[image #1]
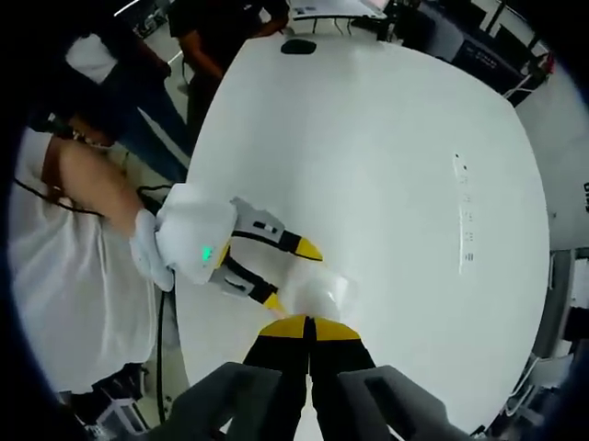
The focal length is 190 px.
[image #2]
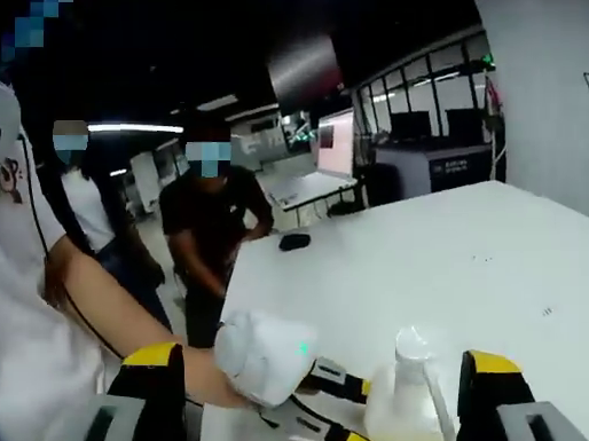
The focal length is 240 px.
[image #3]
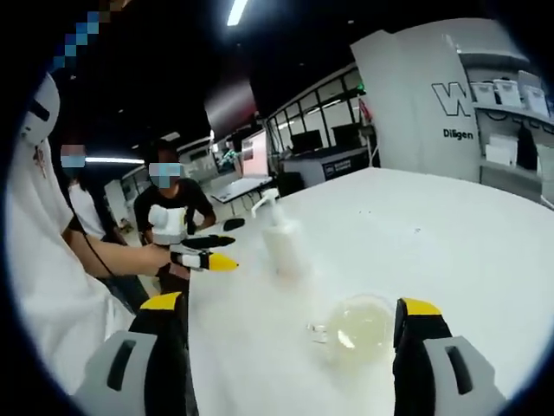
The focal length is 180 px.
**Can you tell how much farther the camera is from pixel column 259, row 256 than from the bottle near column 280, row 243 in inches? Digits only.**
5.1

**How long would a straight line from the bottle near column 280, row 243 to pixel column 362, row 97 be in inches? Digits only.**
118.3

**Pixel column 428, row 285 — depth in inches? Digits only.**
9.7

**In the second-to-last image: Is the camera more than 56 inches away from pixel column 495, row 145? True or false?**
true

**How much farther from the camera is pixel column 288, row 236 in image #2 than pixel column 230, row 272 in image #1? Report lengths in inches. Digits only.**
24.4

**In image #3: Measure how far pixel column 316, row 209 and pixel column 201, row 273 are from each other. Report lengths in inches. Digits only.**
19.8

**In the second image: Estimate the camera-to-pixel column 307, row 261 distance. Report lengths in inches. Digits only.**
25.9

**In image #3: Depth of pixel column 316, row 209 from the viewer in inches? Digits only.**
29.4

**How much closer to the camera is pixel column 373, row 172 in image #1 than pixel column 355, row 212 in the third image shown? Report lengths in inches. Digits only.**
11.6

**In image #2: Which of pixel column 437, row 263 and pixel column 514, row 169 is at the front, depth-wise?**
pixel column 437, row 263

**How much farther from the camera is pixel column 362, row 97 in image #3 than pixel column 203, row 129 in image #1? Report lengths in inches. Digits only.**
76.6

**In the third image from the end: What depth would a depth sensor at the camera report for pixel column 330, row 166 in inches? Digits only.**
13.2

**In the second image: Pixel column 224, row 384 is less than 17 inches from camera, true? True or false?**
true

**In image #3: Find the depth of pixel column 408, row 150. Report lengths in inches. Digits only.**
82.3

